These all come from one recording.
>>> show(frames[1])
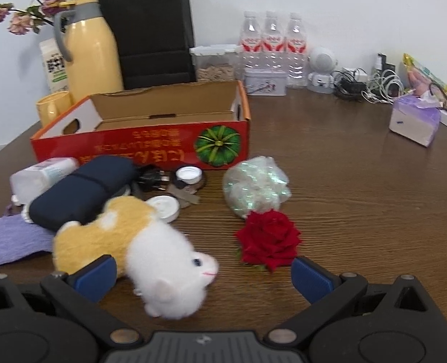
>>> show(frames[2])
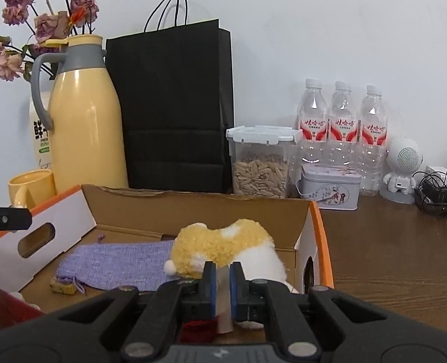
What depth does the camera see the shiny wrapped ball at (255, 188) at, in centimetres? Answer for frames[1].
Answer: about 26 cm
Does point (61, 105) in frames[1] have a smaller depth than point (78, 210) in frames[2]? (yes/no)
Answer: no
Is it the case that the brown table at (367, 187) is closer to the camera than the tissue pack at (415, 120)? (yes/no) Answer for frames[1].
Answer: yes
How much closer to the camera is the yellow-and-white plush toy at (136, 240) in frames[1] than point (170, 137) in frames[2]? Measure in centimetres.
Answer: 32 cm
